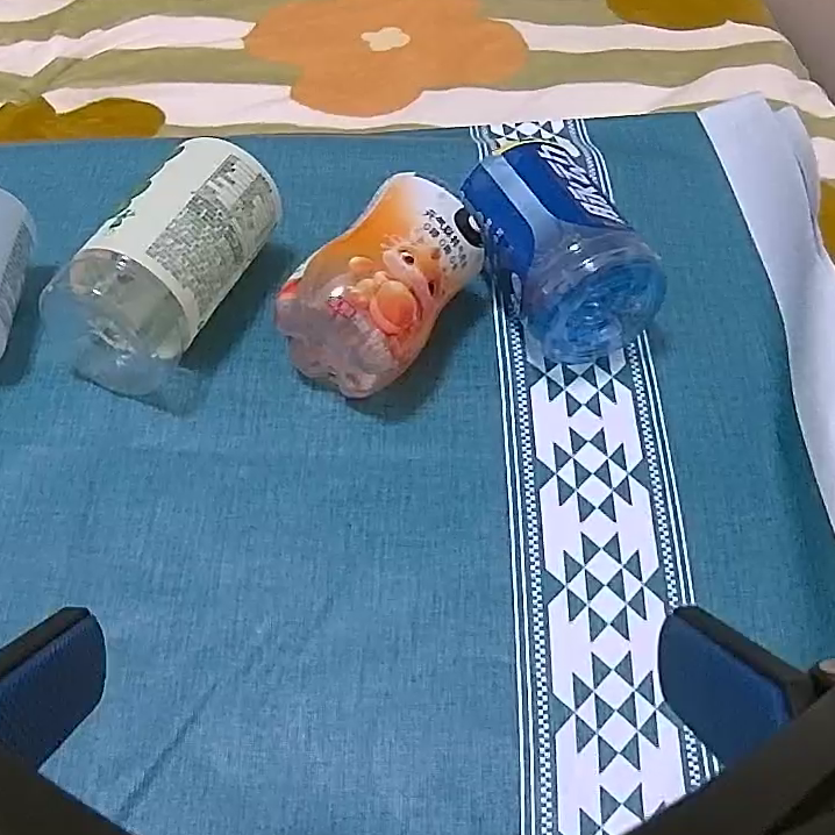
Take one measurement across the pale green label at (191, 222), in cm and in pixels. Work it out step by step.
Physical size ≈ 5.6 cm
Edge pixels: (148, 184), (243, 269)
Size in pixels = √((243 − 148)² + (269 − 184)²) = 127 px
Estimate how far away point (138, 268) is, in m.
0.329
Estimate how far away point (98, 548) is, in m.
0.325
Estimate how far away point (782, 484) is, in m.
0.338
